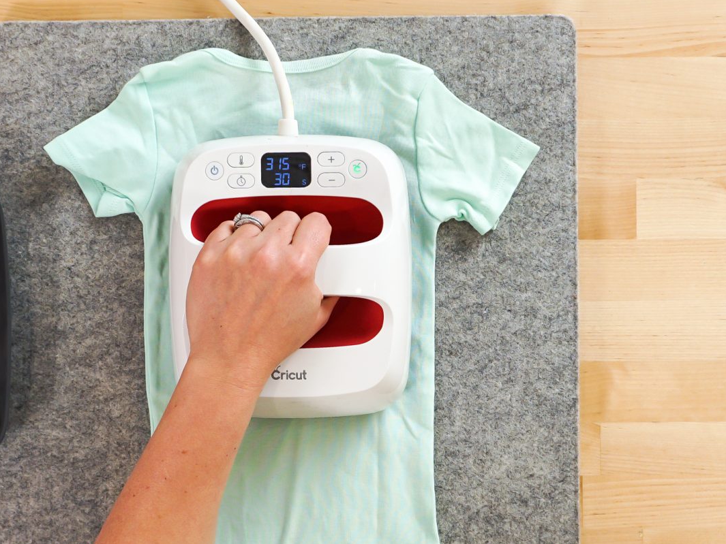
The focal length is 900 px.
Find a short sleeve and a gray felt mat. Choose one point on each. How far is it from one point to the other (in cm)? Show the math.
Short sleeve: pixel (465, 158), depth ~ 64.9 cm
Gray felt mat: pixel (473, 303), depth ~ 66.4 cm
Gap in the image plane ~ 10.4 cm
Depth gap = 66.4 - 64.9 = 1.5 cm
Total distance = sqrt(gap in the image plane**2 + depth gap**2) = sqrt(10.4**2 + 1.5**2) = 10.5 cm
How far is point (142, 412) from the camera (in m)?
0.670
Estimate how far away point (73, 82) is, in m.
0.669
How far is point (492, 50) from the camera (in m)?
0.665
